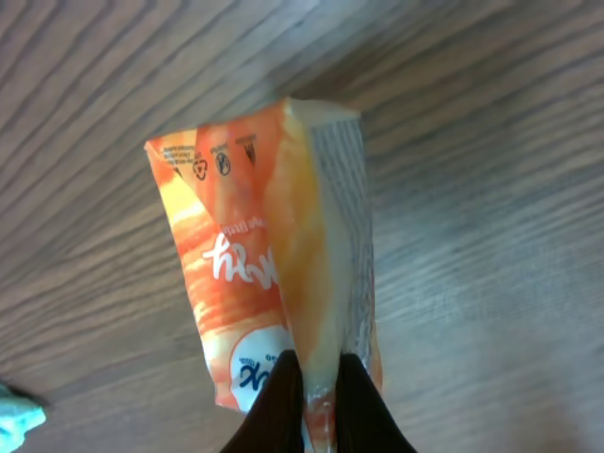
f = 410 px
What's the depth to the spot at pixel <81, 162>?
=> 196 millimetres
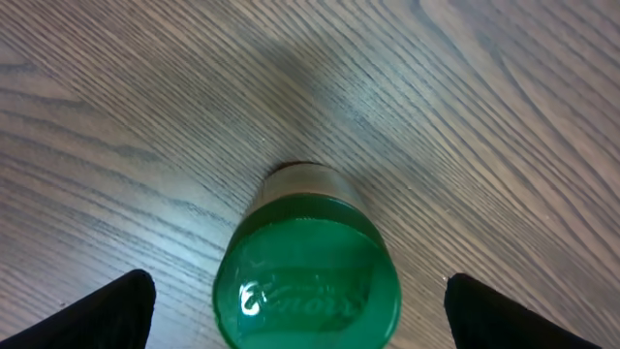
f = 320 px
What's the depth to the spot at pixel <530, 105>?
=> 176 millimetres
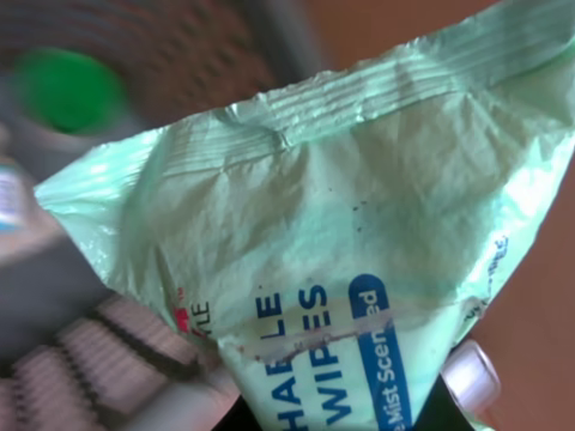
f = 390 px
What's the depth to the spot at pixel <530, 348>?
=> 610 millimetres
